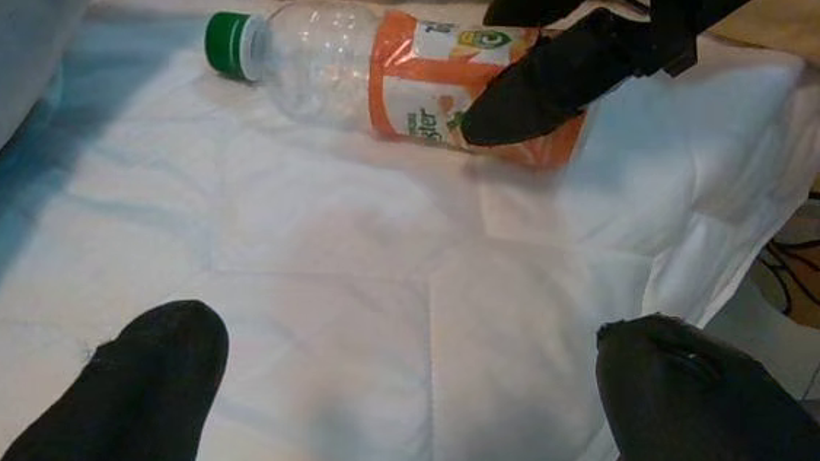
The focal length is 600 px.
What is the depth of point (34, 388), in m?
0.239
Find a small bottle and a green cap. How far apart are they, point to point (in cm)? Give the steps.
Small bottle: at (393, 76), depth: about 25.7 cm
Green cap: at (232, 34), depth: about 27.8 cm
Gap across the image: about 7.9 cm
Depth gap = 27.8 - 25.7 = 2.1 cm
Total distance = sqrt(gap across the image^2 + depth gap^2) = sqrt(7.9^2 + 2.1^2) = 8.2 cm
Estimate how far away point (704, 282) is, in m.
0.300
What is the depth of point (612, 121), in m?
0.288
